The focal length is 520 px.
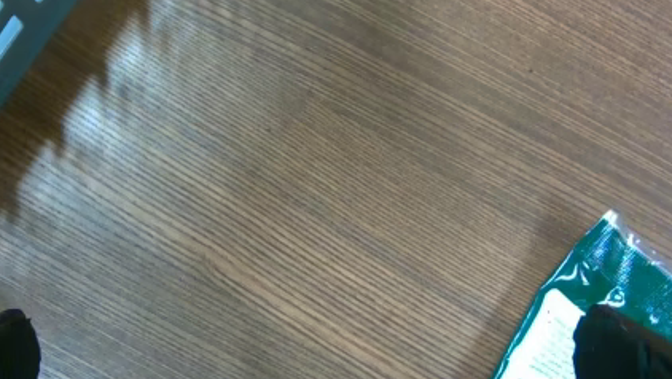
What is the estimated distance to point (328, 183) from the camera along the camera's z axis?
0.252 meters

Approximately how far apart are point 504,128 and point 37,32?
227 millimetres

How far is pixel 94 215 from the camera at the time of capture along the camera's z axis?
9.21 inches

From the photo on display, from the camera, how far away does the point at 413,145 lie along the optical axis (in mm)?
261

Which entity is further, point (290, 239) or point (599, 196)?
point (599, 196)

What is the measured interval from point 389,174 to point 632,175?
13.1 centimetres

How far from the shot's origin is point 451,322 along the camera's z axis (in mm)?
255

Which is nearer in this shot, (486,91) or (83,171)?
(83,171)

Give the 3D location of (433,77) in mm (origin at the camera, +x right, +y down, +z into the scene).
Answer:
(50, -58, 266)

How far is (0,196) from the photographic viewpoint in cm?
22.8

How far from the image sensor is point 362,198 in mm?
254

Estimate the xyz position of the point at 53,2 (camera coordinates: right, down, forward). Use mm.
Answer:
(-123, -81, 212)

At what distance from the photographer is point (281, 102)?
0.253 m

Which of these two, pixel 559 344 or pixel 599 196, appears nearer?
pixel 559 344

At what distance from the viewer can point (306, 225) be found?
249 mm

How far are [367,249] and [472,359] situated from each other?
72 millimetres

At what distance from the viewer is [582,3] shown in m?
0.284

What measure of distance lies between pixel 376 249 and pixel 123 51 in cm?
15.6

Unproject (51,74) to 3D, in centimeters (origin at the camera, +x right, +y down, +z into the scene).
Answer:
(-13.7, -5.5, 23.7)

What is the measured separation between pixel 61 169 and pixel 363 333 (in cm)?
16.1

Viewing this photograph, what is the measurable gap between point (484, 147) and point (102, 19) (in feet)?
0.661
